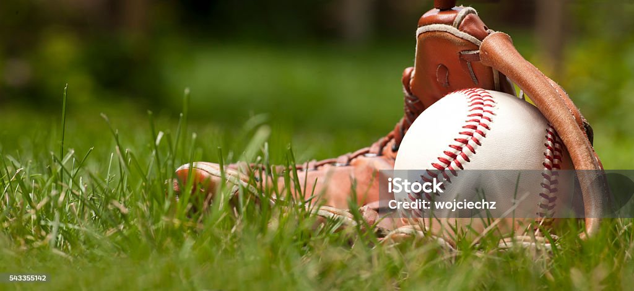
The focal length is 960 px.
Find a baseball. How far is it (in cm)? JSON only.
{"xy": [491, 151], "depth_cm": 39.7}
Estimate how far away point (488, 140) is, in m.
0.400
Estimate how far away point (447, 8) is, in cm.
43.0
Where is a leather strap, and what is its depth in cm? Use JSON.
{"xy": [556, 116], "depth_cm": 39.6}
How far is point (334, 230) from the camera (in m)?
0.394
